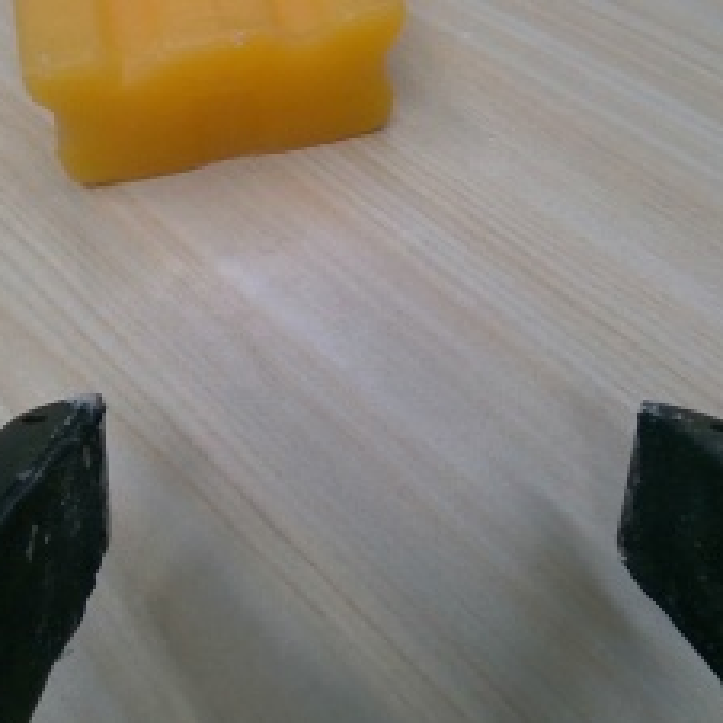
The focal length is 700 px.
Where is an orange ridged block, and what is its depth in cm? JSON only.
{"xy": [180, 84], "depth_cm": 12.8}
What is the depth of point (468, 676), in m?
0.105
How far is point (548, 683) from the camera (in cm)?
10.5
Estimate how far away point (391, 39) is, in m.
0.131
